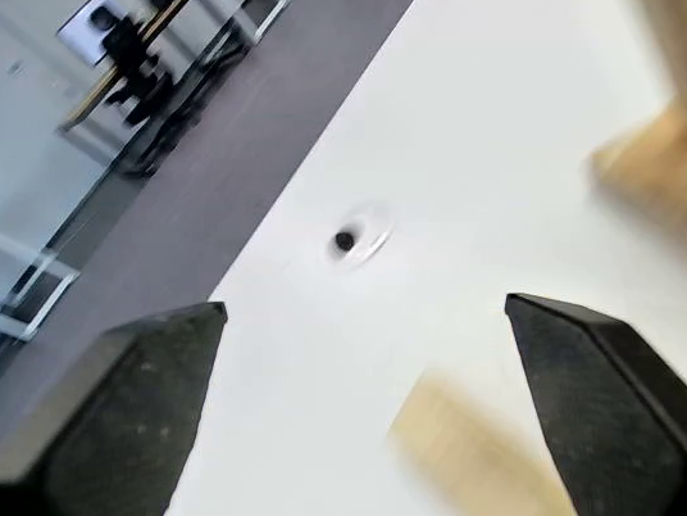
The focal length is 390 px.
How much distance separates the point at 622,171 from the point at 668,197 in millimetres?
29

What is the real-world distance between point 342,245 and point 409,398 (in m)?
0.14

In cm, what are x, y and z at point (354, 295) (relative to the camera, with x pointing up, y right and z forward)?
(-2.7, 0.8, 27.6)

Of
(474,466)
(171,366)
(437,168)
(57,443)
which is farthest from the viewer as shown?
(437,168)

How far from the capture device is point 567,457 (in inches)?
2.82

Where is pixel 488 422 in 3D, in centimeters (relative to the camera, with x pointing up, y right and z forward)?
(-7.5, 6.6, 17.2)

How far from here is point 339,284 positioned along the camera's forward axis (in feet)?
0.96

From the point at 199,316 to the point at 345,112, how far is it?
0.39 metres

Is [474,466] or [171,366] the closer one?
[171,366]

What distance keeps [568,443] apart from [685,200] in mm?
166

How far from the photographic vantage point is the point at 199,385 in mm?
80

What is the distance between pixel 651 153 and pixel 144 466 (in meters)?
0.25

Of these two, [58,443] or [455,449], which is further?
[455,449]

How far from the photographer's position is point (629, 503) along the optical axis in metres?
0.06

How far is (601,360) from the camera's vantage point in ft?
0.21

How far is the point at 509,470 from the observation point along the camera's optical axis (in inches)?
6.08

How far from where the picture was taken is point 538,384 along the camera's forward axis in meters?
0.08

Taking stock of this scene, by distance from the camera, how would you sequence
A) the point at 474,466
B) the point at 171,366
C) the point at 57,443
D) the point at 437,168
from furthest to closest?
1. the point at 437,168
2. the point at 474,466
3. the point at 171,366
4. the point at 57,443

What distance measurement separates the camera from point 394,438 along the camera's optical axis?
0.638 ft

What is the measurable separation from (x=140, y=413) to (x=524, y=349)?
3.13 inches

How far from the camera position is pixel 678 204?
0.18 metres

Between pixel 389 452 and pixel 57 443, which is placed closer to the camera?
pixel 57 443

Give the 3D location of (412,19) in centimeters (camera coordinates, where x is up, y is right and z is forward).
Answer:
(25.9, 7.5, 45.4)
